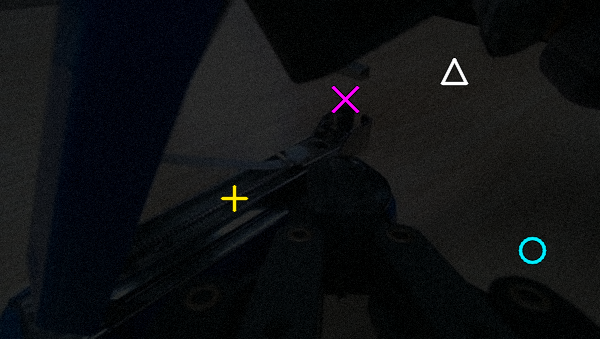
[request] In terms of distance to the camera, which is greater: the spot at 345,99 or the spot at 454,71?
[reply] spot at 454,71
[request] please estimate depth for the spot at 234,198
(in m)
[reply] 0.091
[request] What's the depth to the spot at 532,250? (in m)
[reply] 0.120
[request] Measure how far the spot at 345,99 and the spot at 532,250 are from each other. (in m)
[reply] 0.138
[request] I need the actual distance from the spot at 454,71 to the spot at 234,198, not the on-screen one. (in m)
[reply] 0.238
